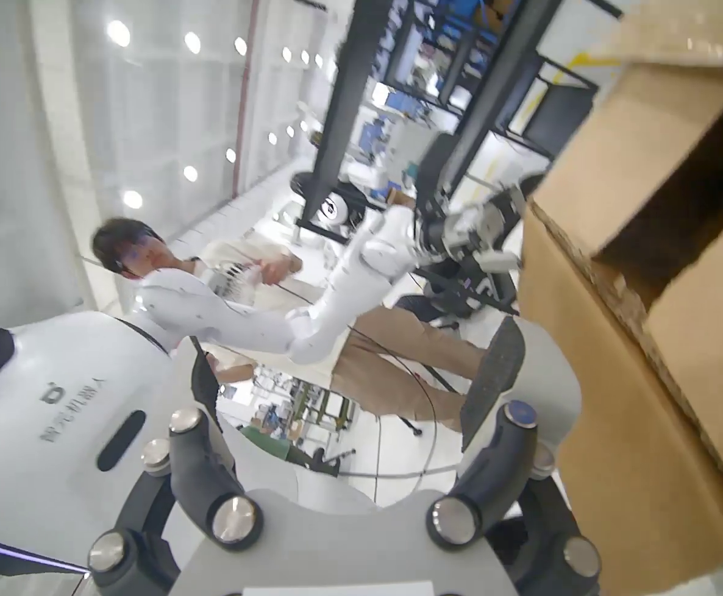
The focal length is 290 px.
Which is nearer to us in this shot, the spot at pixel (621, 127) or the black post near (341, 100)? the spot at pixel (621, 127)
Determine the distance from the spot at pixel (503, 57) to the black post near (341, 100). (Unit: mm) roughly 425 millimeters
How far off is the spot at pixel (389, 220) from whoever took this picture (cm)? roughly 49.3 centimeters
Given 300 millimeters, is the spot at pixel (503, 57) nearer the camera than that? no
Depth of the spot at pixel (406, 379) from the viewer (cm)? roughly 106.3 centimeters
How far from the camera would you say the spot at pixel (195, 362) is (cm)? roughly 9.8 centimeters
